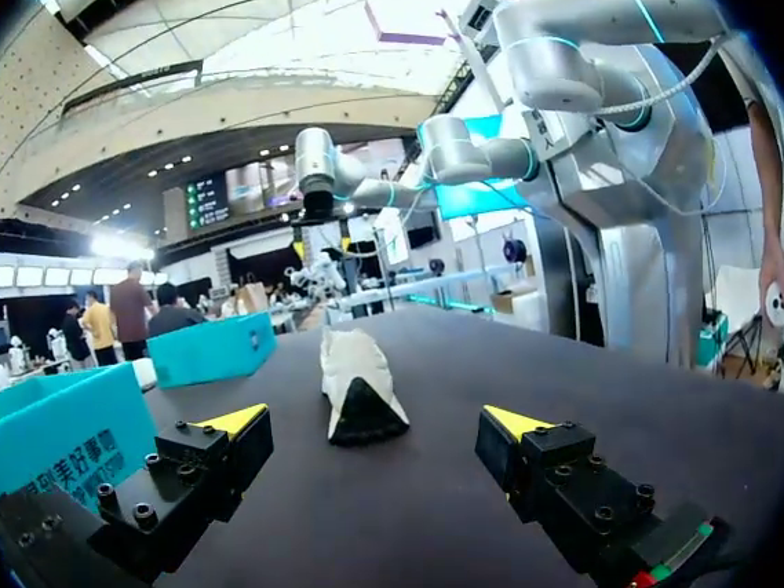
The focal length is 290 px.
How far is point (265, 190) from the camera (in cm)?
606.6
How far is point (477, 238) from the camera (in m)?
1.769
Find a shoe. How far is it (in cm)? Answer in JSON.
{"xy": [358, 391], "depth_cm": 28.2}
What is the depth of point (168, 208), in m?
5.521
